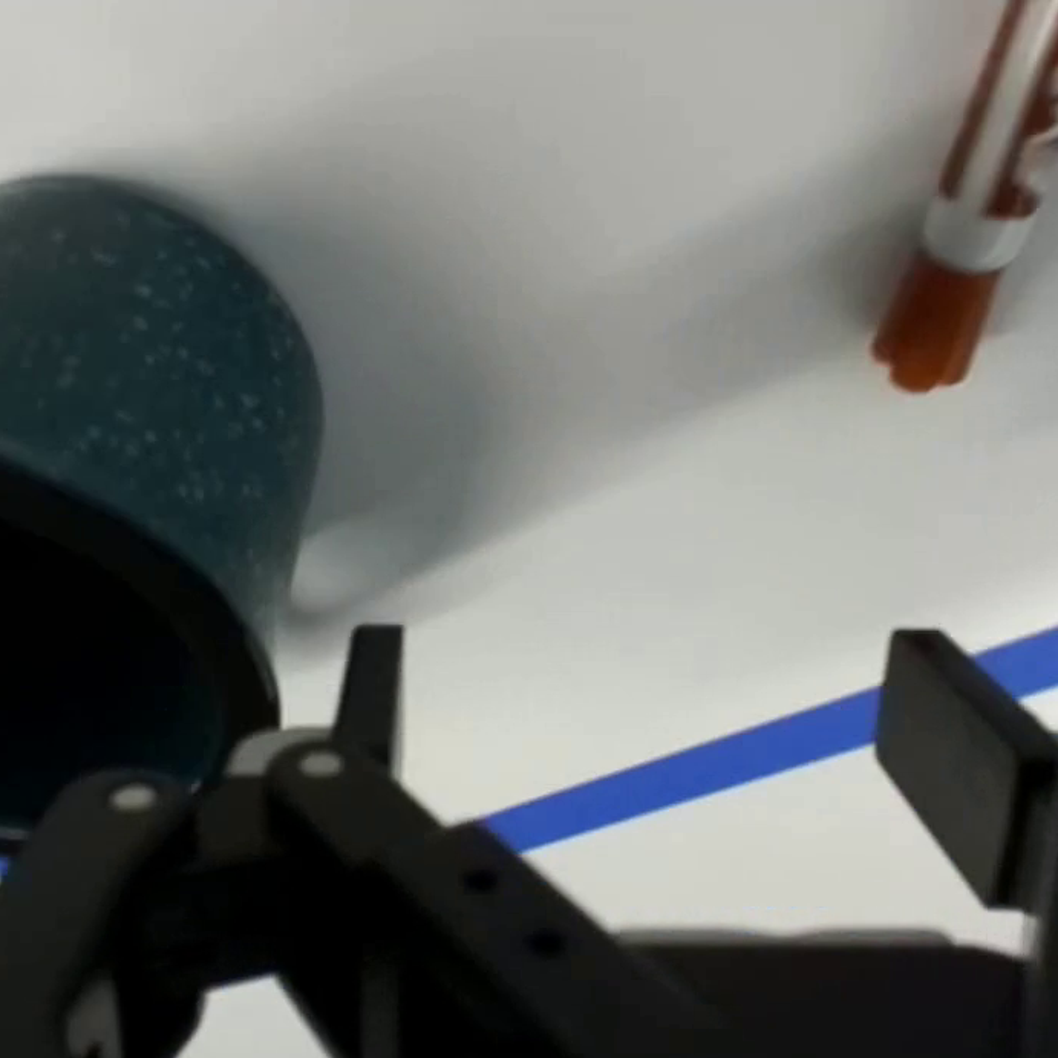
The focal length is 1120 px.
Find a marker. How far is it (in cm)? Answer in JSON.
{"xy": [1040, 48], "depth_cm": 18.2}
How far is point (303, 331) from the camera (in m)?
0.236
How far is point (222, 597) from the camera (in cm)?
16.1
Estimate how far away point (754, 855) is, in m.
0.347
